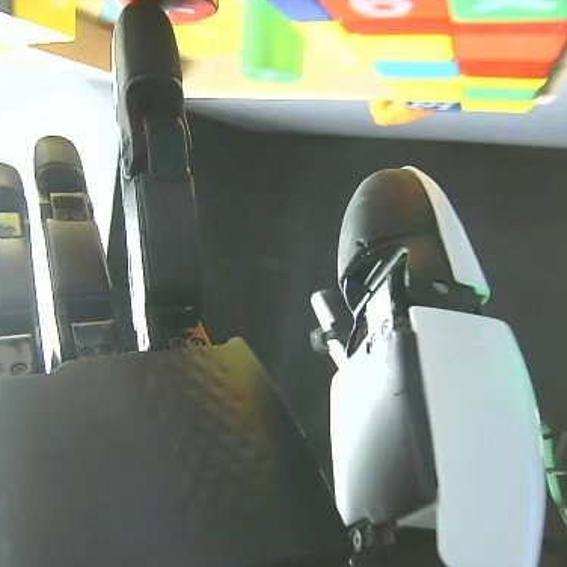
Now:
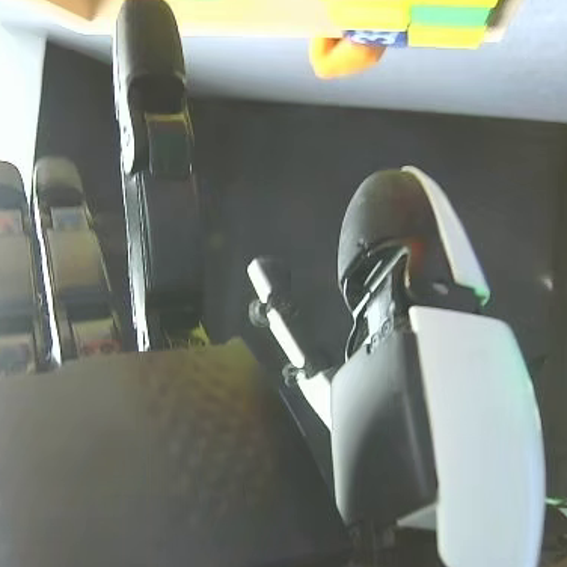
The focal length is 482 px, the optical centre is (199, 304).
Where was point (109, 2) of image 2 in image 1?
[192, 70]
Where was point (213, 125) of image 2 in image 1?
[274, 160]
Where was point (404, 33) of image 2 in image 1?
[458, 104]
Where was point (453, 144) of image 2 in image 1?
[514, 175]
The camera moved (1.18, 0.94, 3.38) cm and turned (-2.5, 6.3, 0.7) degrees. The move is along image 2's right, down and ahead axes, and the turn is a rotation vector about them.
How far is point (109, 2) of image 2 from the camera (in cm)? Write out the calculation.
Same point in image 1: (192, 70)
Lens distortion: too large to triangulate
Depth: about 29.6 cm
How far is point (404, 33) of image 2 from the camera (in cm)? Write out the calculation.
Same point in image 1: (458, 104)
Lens distortion: too large to triangulate
Depth: about 21.1 cm
